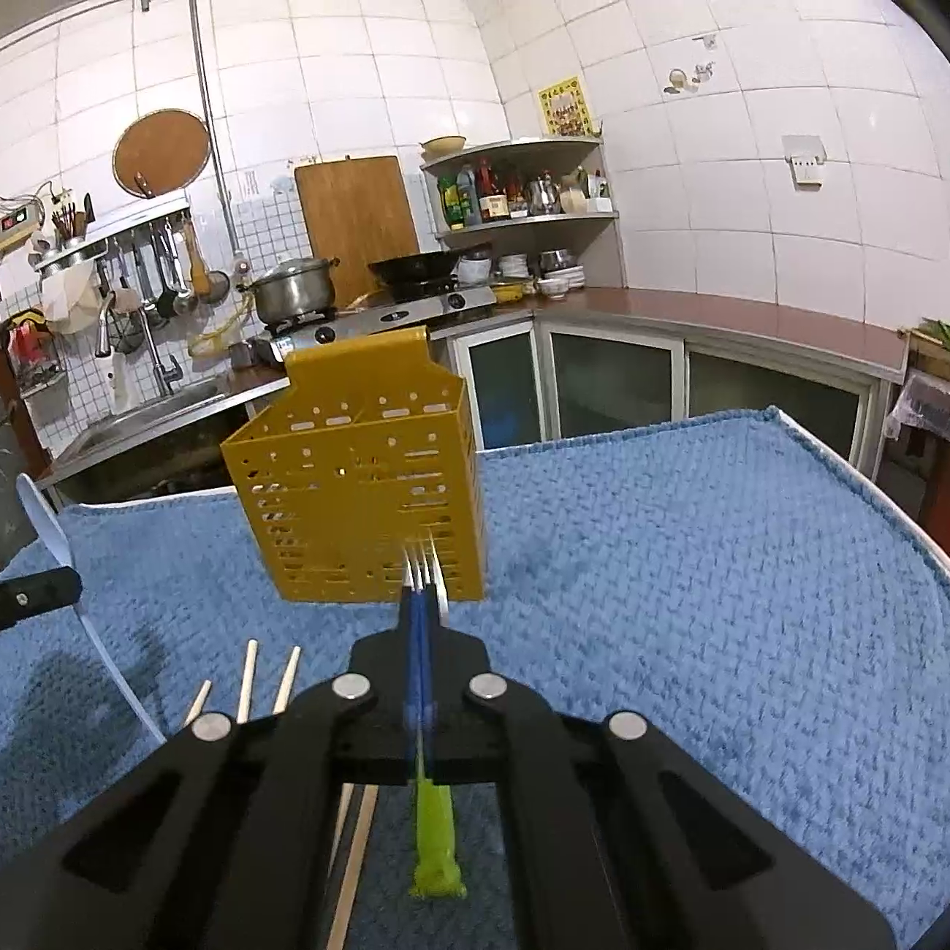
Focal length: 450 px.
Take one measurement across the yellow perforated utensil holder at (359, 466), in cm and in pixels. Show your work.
True size ≈ 18.1 cm
Opposite edges: (334, 343), (368, 601)
Size in the image = √((368 − 334)² + (601 − 343)²) = 260 px
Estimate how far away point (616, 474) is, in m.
0.39
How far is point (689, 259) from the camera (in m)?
1.24
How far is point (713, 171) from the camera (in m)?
0.97
